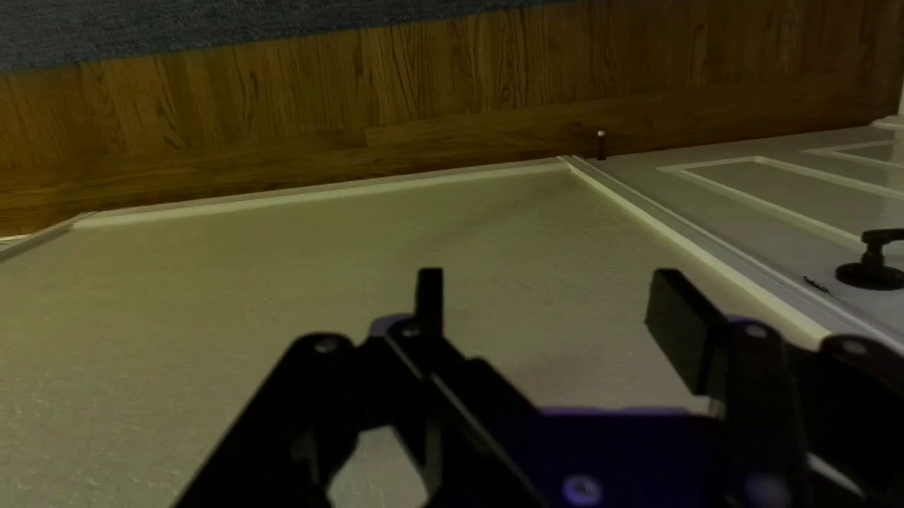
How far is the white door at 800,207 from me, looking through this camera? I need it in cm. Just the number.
85.9
